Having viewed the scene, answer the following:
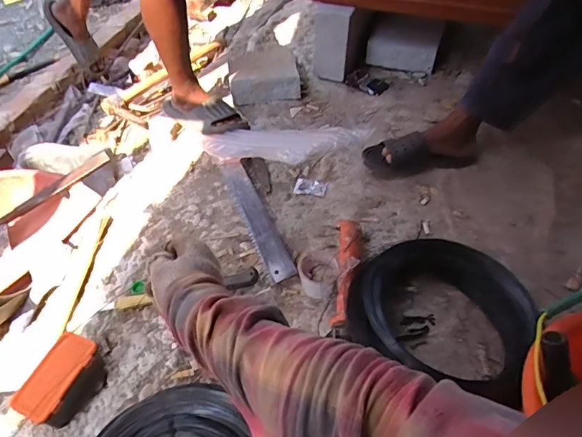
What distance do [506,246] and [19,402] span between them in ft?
3.001

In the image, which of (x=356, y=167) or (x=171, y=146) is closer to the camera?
(x=356, y=167)

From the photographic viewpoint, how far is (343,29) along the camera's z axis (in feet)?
3.688

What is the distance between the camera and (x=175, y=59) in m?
1.022

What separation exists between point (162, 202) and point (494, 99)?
761 millimetres

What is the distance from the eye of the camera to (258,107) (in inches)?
47.65

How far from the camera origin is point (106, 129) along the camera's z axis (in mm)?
1392

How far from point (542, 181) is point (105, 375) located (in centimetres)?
95.3

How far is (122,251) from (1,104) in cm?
81.2

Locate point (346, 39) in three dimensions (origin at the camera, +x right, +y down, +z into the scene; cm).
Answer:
(14.1, -45.3, 113.6)

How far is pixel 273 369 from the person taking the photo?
347 millimetres

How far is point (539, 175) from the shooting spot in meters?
0.980

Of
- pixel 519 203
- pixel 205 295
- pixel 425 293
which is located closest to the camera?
pixel 205 295

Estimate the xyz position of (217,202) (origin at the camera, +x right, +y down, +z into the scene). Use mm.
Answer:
(-169, -37, 999)

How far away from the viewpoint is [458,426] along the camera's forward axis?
0.261 metres

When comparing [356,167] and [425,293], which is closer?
[425,293]

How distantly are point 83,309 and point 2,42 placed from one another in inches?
47.98

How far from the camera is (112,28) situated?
5.332 feet

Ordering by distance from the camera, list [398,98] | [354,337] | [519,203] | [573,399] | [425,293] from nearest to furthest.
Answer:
1. [573,399]
2. [354,337]
3. [425,293]
4. [519,203]
5. [398,98]

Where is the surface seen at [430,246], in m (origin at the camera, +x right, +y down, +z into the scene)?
(0.262, 0.052, 0.854)

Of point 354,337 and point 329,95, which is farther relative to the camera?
point 329,95

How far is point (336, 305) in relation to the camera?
0.783 meters

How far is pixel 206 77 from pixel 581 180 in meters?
1.005
